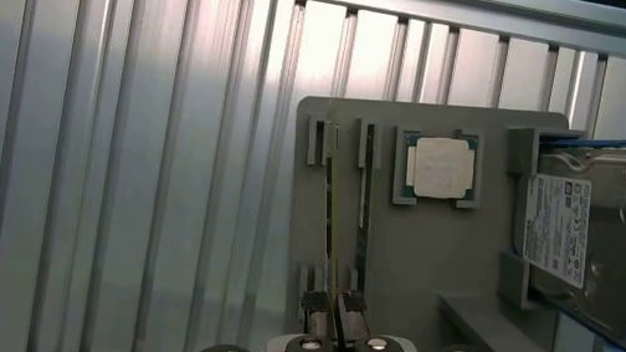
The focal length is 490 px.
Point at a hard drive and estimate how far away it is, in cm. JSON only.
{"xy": [622, 276], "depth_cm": 24.4}
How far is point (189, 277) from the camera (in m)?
0.371
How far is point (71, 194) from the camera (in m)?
0.369
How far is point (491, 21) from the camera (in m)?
0.376
